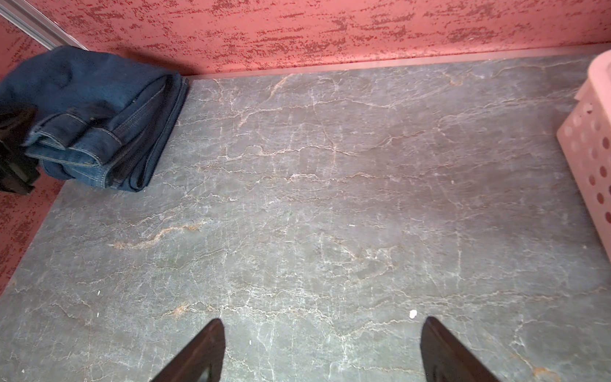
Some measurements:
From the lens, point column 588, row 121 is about 0.180 m away.
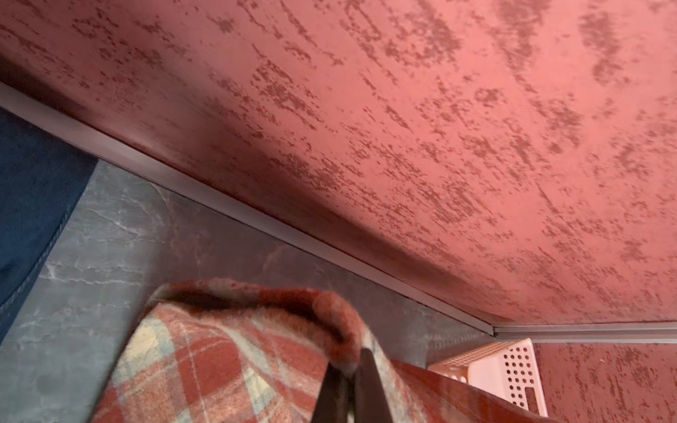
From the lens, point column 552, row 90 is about 0.187 m away.
